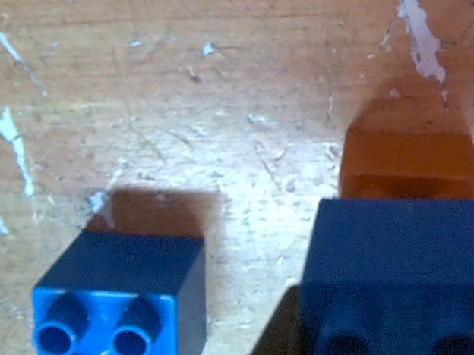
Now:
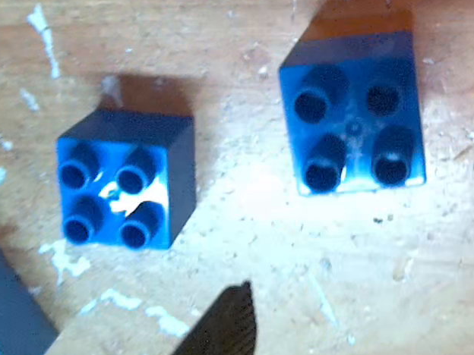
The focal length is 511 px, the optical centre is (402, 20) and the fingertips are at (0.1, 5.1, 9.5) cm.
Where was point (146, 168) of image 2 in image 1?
[148, 325]
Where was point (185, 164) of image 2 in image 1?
[194, 295]
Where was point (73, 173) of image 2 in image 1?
[55, 336]
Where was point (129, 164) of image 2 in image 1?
[127, 323]
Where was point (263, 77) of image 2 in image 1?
[290, 190]
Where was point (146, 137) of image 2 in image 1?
[147, 281]
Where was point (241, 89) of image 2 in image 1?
[264, 204]
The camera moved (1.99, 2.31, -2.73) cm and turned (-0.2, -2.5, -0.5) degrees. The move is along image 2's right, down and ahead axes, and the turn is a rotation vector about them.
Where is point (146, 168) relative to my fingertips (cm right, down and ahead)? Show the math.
In image 1: (148, 325)
Lens distortion: small
Corrected for the turn = (148, 325) rotated by (0.2, 2.5, 0.5) degrees = (173, 314)
Parallax in y = 314 - 168 = 146 px
Pixels from centre = 314 - 20 = 294 px
Depth = (focal length * move down - pixels from centre * move ahead) / parallax = (511 * 2.31 - 294 * (-2.73)) / 146 = (1180.41 - (-802.62)) / 146 = 1983.03 / 146 = 13.6 cm
Right of the camera ~ -6.8 cm
Down from the camera ~ 3.7 cm
From the fingertips = (right, down, depth) - fingertips = (-6.8, 3.7, 13.6) - (0.1, 5.1, 9.5) = (-6.9, -1.4, 4.1) cm
Between the fingers? no
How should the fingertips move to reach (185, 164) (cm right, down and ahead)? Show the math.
In image 1: (194, 295)
Lens distortion: small
Corrected for the turn = (194, 295) rotated by (0.2, 2.5, 0.5) degrees = (218, 286)
Parallax in y = 286 - 164 = 122 px
Pixels from centre = 286 - 20 = 266 px
Depth = (focal length * move down - pixels from centre * move ahead) / parallax = (511 * 2.31 - 266 * (-2.73)) / 122 = (1180.41 - (-726.18)) / 122 = 1906.59 / 122 = 15.6 cm
Right of the camera ~ -6.7 cm
Down from the camera ~ 4.1 cm
From the fingertips = (right, down, depth) - fingertips = (-6.7, 4.1, 15.6) - (0.1, 5.1, 9.5) = (-6.8, -1.0, 6.1) cm
Between the fingers? no
